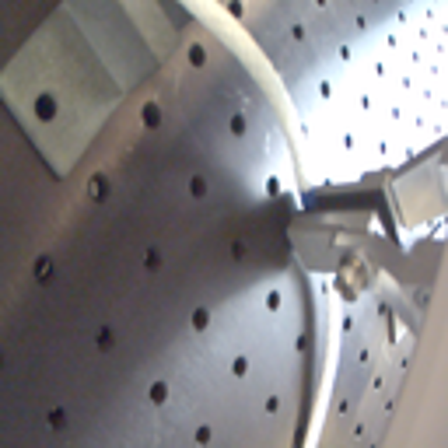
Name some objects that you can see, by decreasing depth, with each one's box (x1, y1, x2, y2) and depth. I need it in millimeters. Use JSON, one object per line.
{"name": "white cable", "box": [304, 287, 343, 448], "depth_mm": 165}
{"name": "metal bracket", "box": [0, 0, 186, 178], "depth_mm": 98}

